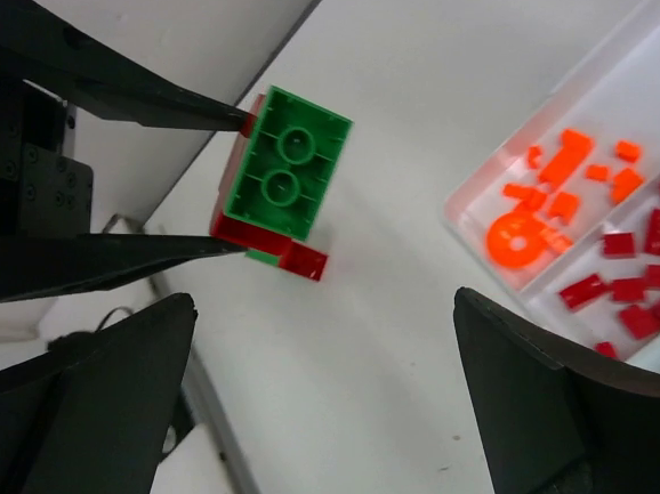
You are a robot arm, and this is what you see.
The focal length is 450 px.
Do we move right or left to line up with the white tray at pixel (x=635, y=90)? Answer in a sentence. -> The lateral correction needed for the white tray at pixel (x=635, y=90) is to the right.
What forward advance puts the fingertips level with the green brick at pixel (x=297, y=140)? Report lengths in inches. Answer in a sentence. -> The axial distance from the jaws to the green brick at pixel (x=297, y=140) is 2.0 inches.
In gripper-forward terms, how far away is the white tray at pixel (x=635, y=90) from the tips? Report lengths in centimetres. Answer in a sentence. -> The approach-axis offset between the TCP and the white tray at pixel (x=635, y=90) is 24.4 centimetres.
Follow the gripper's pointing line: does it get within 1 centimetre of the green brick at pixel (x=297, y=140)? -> No
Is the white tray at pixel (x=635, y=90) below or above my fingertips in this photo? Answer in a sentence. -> The white tray at pixel (x=635, y=90) appears above the fingertips in the photo.
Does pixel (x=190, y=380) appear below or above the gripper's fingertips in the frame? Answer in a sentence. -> Pixel (x=190, y=380) appears below the gripper's fingertips in the frame.
